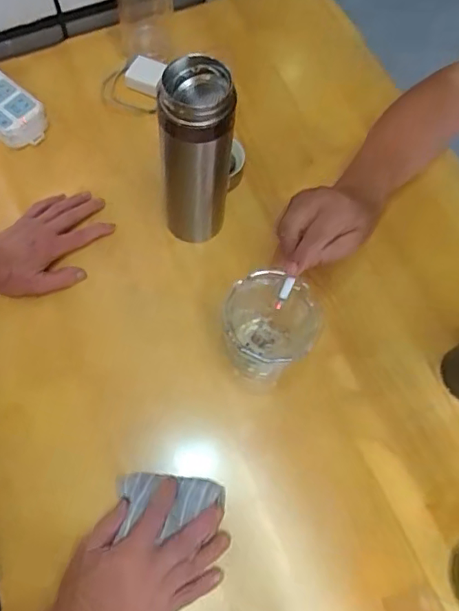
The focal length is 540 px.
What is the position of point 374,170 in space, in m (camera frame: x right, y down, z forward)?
(0.154, -0.149, 0.599)

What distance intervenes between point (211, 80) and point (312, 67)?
356 millimetres

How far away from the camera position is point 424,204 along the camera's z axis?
684 millimetres

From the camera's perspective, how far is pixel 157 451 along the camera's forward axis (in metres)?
0.585

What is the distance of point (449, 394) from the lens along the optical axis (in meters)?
0.615

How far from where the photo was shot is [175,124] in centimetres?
48.0

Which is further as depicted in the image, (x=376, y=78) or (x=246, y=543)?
(x=376, y=78)

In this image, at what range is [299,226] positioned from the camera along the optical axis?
0.534 metres

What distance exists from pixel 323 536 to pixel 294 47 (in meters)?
0.658

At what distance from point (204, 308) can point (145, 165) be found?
8.37 inches

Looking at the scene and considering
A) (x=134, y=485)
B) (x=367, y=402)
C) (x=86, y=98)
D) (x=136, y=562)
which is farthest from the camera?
(x=86, y=98)

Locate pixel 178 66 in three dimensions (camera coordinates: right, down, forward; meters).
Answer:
(-0.049, -0.223, 0.484)

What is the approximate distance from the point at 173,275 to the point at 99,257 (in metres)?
0.098

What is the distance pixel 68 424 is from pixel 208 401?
0.156m

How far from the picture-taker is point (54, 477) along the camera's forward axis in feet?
1.835

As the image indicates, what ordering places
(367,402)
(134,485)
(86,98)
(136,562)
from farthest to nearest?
1. (86,98)
2. (367,402)
3. (134,485)
4. (136,562)

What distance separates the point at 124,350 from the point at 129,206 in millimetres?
185

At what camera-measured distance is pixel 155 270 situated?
64.6 cm

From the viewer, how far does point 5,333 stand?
59.9 cm

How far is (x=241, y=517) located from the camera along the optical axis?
56.1 centimetres

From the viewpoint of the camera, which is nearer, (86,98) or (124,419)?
(124,419)

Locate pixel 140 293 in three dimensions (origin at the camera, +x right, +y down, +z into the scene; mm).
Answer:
(-110, -15, 636)

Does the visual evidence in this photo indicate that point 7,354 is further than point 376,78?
No
